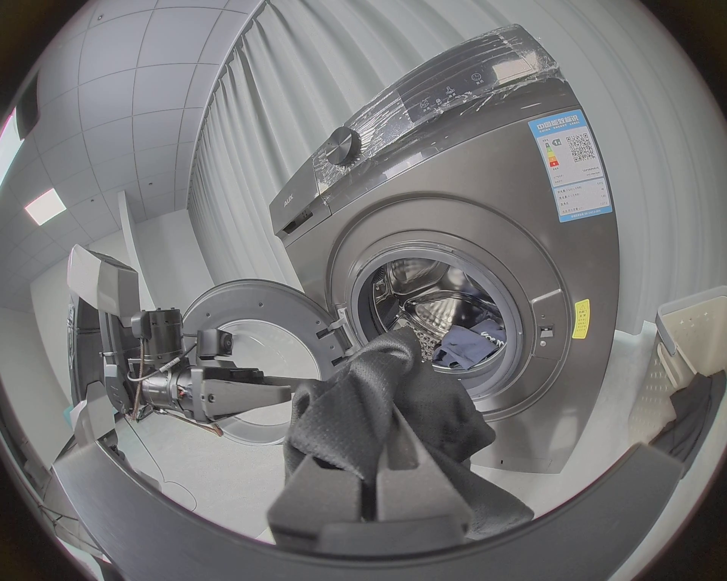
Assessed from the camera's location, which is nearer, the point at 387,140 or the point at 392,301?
the point at 387,140

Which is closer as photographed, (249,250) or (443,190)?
(443,190)

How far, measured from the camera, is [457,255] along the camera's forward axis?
0.239 meters

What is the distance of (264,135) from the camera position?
1.023 m

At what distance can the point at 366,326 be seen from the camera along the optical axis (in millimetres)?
437

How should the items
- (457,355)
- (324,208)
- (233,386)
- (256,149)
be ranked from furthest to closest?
1. (256,149)
2. (457,355)
3. (324,208)
4. (233,386)

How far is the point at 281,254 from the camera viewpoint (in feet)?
4.577

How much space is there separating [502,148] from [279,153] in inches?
51.29

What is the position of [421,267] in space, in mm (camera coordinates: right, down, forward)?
(181, -72, 598)

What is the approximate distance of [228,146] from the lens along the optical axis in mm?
1344

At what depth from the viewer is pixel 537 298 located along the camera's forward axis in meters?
0.197

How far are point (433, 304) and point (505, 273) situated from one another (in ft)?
1.476

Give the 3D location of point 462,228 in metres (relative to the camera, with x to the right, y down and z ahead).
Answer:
(0.124, -0.078, 0.226)

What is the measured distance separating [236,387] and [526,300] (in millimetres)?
321

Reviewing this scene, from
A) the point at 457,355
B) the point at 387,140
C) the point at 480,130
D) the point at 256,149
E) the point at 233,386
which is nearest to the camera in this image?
the point at 233,386

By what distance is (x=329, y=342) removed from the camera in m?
0.429

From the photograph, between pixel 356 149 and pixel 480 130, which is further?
pixel 356 149

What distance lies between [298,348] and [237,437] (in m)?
0.305

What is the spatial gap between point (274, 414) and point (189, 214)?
4.619 metres

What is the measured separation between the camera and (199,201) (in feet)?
7.875

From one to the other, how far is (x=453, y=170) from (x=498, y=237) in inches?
3.73

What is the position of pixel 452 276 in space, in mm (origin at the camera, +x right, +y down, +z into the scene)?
(260, -41, 545)

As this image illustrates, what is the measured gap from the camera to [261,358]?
40.4 cm
